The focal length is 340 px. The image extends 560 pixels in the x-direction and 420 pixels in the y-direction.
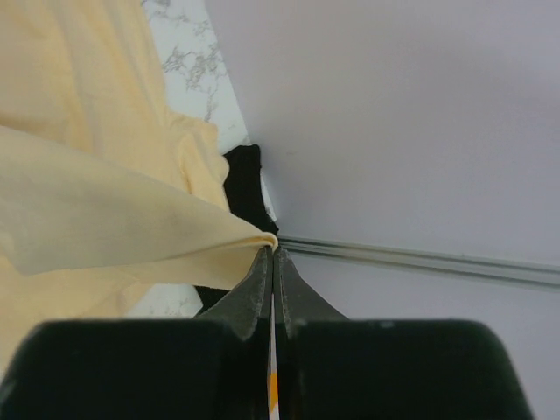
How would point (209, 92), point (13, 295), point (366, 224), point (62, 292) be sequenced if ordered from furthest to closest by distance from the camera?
1. point (366, 224)
2. point (209, 92)
3. point (62, 292)
4. point (13, 295)

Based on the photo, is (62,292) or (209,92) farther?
(209,92)

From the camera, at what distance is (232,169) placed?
59.5 cm

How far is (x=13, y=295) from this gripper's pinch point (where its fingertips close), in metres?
0.32

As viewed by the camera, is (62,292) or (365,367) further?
(62,292)

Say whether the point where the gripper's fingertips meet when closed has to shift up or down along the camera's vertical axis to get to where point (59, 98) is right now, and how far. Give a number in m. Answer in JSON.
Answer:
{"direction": "up", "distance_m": 0.145}

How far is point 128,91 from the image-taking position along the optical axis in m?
0.44

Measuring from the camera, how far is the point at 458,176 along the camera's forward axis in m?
0.50

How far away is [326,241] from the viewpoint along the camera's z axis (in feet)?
2.38

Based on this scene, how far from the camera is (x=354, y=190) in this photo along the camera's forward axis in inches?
24.22

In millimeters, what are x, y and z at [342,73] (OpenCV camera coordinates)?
(95, -204, 505)

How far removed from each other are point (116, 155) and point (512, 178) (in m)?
0.52

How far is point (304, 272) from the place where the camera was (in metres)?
0.72

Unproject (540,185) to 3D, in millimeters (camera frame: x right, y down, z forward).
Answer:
(348, -34, 450)

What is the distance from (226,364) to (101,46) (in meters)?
0.48

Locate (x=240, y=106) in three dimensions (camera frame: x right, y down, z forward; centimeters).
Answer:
(-7.2, -19.6, 64.2)

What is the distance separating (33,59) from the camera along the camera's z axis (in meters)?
0.35

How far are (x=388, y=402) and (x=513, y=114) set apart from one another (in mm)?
501

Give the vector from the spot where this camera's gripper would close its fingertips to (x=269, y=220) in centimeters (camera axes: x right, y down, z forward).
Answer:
(-1.6, 0.0, 54.8)

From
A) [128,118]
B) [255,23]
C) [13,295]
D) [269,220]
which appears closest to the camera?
[13,295]

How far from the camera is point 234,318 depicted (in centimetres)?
7.8

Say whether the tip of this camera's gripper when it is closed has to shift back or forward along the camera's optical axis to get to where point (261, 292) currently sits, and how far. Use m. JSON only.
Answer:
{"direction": "back", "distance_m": 0.053}

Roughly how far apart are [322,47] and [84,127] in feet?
1.11

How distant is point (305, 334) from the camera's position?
0.04 meters

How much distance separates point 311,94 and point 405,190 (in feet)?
0.72

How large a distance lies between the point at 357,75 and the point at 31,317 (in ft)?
1.64

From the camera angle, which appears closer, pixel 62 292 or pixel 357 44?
pixel 62 292
